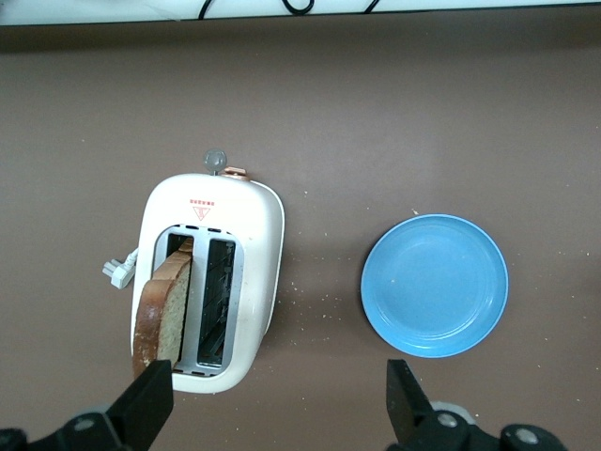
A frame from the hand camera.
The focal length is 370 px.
camera to the spot at column 500, row 371 distance pls
Measure in centimeters. Just the number. 52.3
camera to the spot at column 567, row 25 distance pls
Measure in centimeters. Just the number. 48.7
camera to the spot at column 521, row 204 distance pls
Measure in centimeters. Just the number. 50.5
